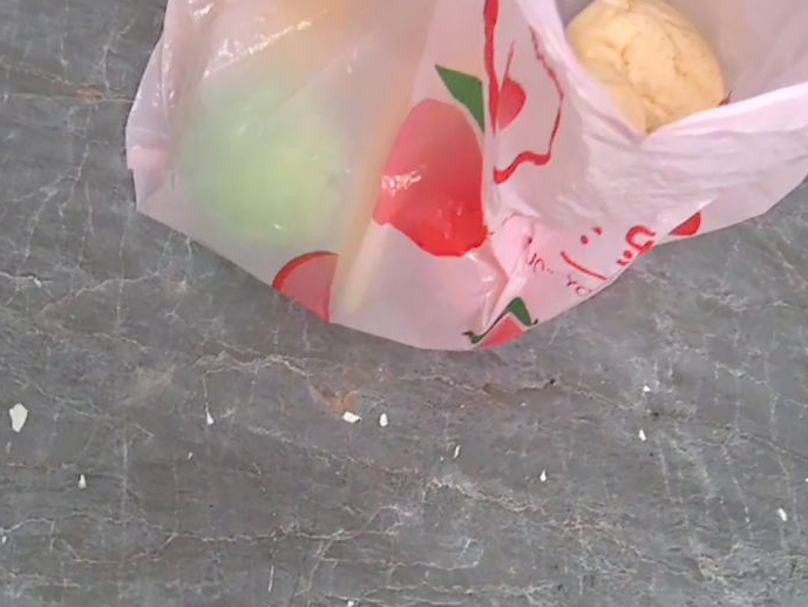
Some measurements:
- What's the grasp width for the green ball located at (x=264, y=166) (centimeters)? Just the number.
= 6.9
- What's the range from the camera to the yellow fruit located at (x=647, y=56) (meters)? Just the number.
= 0.389
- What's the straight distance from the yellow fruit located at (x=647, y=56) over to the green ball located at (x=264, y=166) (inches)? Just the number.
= 8.6
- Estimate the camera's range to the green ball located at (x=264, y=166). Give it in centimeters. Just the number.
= 29.7
